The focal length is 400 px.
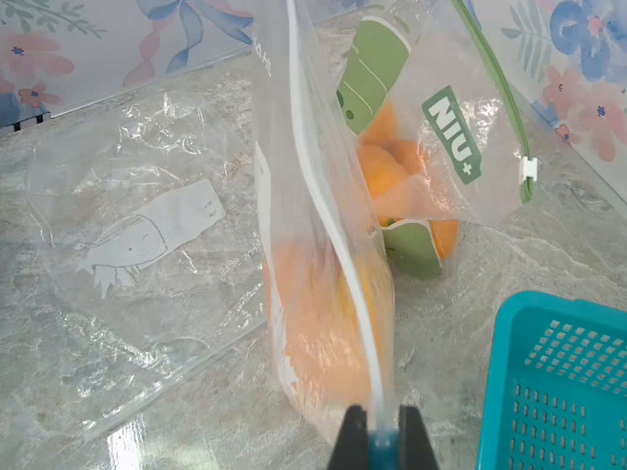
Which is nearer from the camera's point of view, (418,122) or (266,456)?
(418,122)

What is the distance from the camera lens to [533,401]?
37.9 centimetres

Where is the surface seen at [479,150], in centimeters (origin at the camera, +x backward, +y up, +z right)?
(-25.6, 5.5, 11.4)

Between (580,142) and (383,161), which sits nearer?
(383,161)

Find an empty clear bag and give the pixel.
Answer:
(133, 237)

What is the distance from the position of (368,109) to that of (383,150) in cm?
4.1

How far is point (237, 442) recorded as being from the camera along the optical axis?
0.410 m

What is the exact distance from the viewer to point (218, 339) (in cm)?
45.7

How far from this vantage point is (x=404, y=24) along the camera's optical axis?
30.7 centimetres

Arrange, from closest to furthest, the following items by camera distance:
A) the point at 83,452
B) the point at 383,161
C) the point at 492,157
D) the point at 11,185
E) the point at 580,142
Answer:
1. the point at 492,157
2. the point at 383,161
3. the point at 83,452
4. the point at 580,142
5. the point at 11,185

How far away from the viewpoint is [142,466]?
1.363ft

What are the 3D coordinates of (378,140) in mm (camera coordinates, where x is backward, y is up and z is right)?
(-346, 79, 58)

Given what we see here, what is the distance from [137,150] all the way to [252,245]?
219 mm

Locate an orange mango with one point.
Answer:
(318, 324)

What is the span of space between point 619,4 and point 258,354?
1.740 feet

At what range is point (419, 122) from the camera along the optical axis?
0.973 ft

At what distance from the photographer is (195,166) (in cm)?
56.4

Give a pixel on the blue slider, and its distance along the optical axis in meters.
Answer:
(382, 450), 0.085 meters

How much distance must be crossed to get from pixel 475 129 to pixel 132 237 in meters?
0.423

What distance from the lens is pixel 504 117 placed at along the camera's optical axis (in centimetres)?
23.9
